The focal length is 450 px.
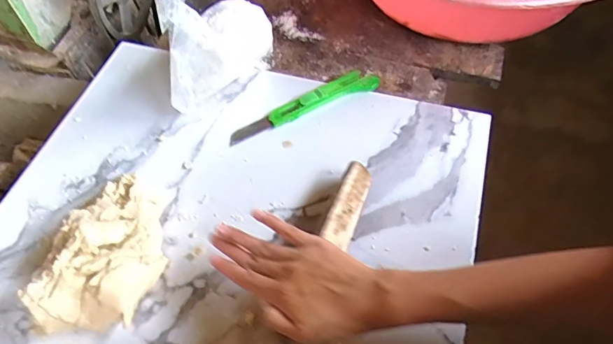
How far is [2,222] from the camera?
476 millimetres

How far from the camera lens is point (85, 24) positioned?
3.022ft

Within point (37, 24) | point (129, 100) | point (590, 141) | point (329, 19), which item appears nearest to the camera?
point (129, 100)

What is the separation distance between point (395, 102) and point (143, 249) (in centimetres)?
33.0

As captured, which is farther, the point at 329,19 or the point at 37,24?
the point at 37,24

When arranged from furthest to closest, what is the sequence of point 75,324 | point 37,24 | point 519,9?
point 37,24, point 519,9, point 75,324

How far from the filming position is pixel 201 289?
0.429m

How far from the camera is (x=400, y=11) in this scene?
1.842ft

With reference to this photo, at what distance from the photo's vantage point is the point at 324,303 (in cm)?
35.5

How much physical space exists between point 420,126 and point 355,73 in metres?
0.109

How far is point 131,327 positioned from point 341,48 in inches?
16.79

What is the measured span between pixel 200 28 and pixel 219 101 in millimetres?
101

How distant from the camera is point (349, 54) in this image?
60.6 cm

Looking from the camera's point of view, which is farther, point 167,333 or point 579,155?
point 579,155

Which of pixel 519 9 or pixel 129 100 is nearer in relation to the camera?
pixel 519 9

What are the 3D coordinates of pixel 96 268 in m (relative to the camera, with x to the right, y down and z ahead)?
(-0.181, 0.083, 0.386)

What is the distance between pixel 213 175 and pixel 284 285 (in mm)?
178

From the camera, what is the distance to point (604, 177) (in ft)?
5.298

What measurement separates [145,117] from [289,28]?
240mm

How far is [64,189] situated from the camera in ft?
1.622

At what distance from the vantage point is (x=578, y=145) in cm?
152.8

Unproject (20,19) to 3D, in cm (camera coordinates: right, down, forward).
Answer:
(-51.7, -27.5, 80.7)

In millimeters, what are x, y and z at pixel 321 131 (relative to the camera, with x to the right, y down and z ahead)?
(17, -48, 519)
